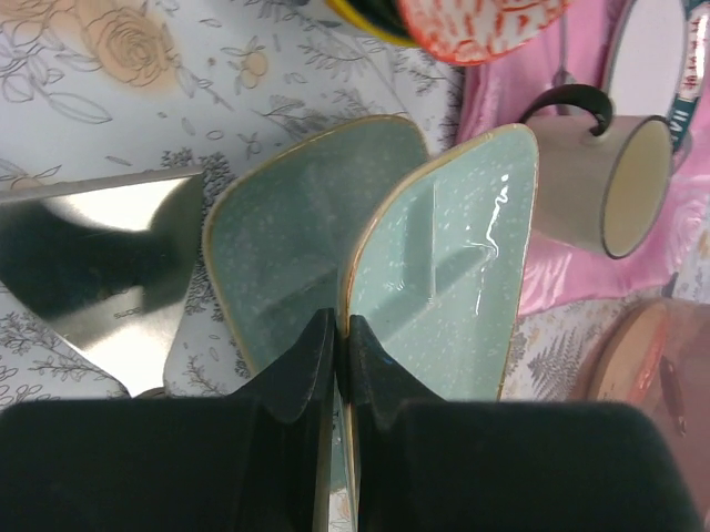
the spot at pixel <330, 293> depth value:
23cm
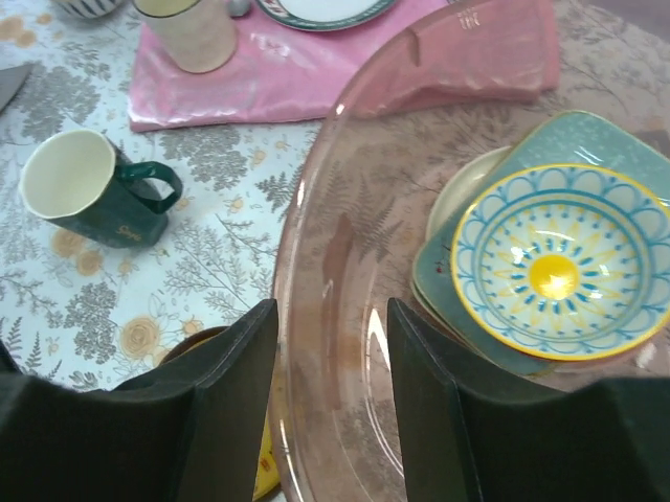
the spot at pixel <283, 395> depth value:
21cm
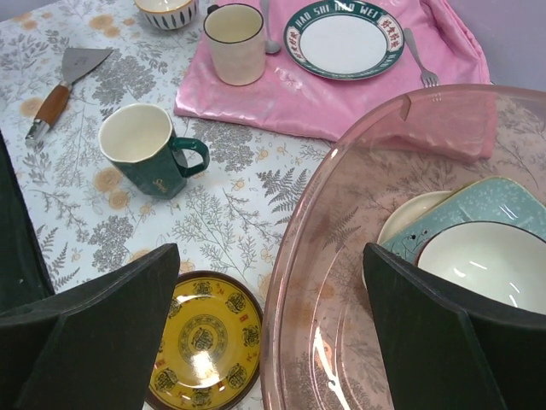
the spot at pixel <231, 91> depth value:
53cm
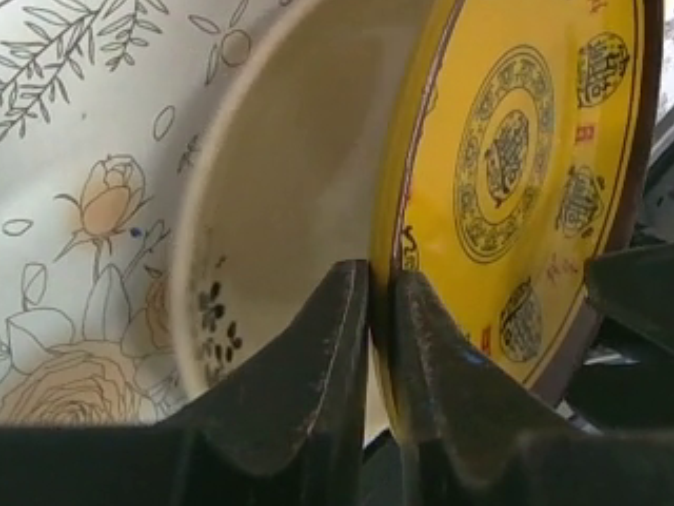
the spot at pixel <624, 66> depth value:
24cm
